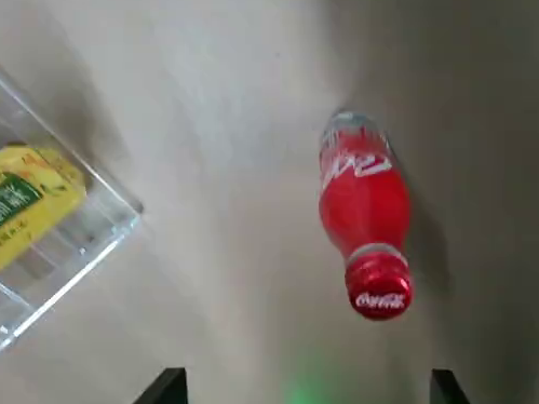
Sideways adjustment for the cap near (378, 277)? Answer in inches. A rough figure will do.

1 inch right

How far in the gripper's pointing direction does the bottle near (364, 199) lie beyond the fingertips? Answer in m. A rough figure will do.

approximately 0.07 meters

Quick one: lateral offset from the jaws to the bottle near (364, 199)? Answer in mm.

23 millimeters right

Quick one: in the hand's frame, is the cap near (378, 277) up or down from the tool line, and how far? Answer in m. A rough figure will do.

0.03 meters up

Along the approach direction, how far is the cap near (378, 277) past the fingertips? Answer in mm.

approximately 24 millimeters

